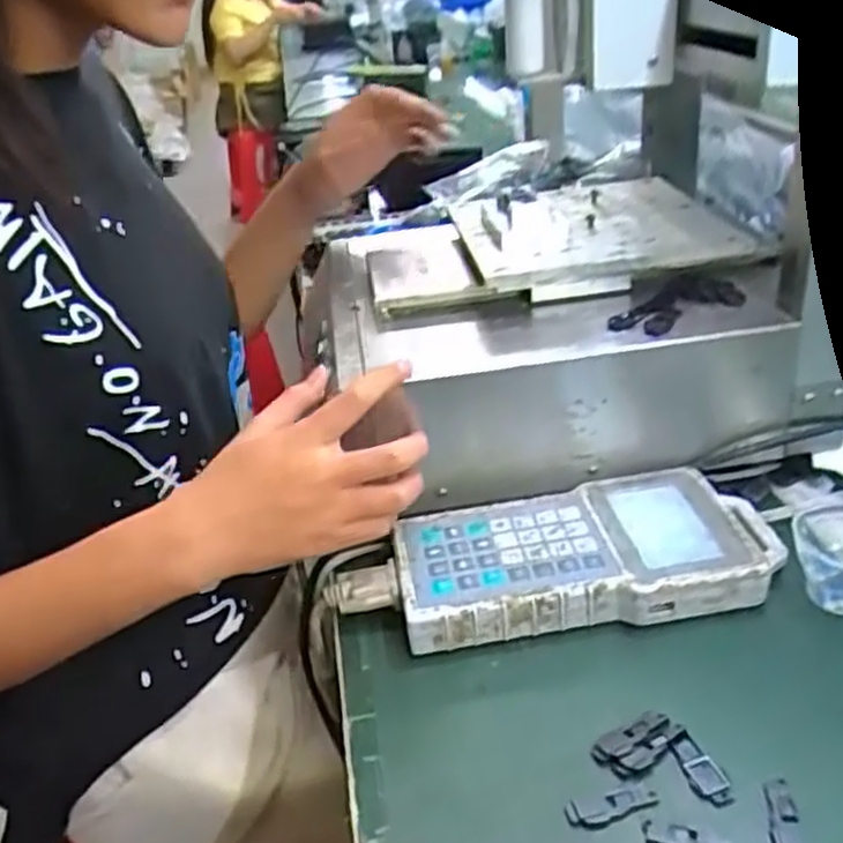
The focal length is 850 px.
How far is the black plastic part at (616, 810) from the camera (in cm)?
38.4
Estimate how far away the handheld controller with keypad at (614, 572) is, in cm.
51.5
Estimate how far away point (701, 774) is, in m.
0.395
